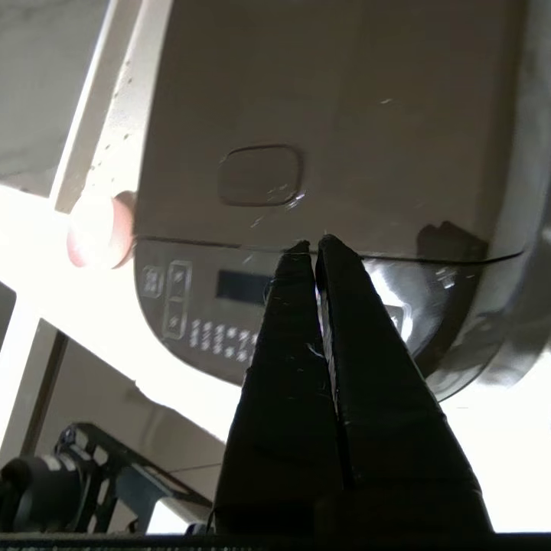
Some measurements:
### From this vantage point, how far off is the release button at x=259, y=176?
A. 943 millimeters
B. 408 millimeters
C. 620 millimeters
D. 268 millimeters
D

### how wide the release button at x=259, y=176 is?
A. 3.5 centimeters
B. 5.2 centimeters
A

